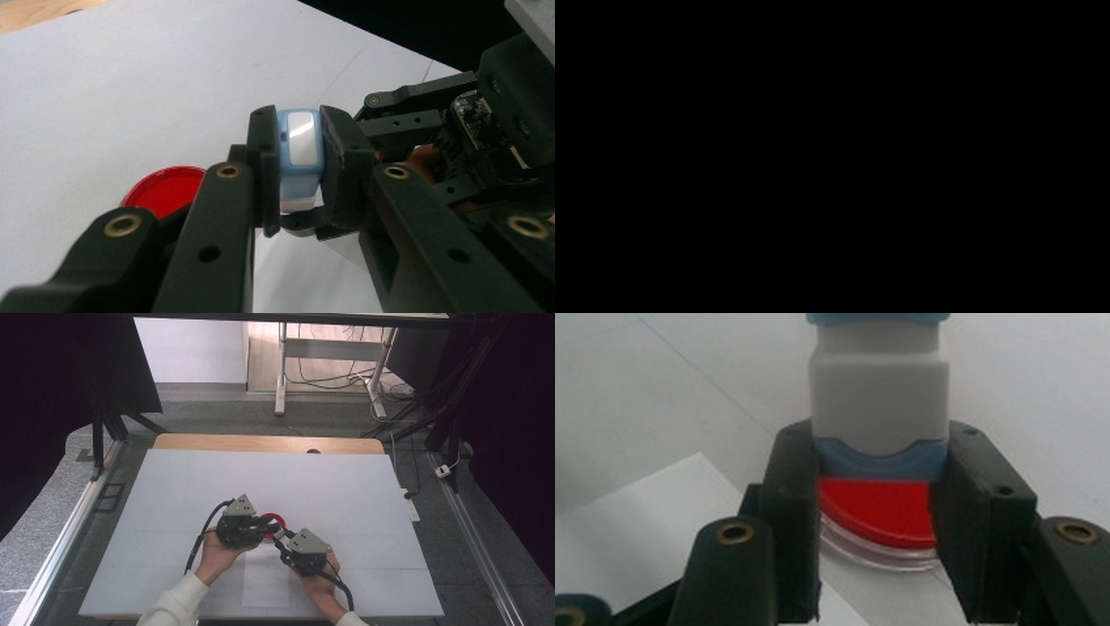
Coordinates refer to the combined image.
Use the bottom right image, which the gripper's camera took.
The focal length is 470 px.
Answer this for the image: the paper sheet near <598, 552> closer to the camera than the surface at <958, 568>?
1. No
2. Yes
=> 1
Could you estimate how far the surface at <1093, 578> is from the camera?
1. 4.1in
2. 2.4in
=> 2
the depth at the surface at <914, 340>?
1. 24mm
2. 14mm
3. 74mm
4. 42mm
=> 3
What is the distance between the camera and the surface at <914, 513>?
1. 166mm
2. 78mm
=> 1
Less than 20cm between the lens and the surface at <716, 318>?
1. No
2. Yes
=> 1
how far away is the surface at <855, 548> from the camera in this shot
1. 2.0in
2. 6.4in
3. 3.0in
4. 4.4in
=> 2
